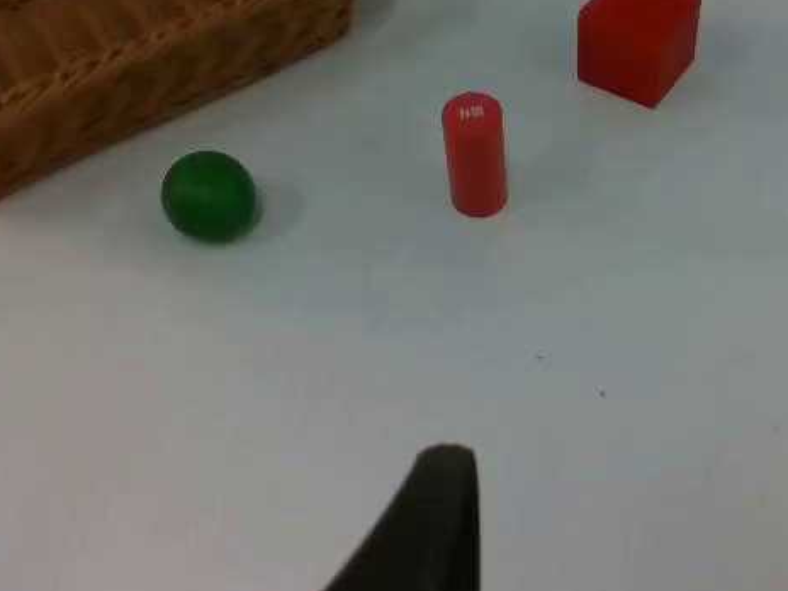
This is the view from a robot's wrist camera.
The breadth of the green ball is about 4.3cm.
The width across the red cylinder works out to 2.8cm.
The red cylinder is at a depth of 48.2cm.
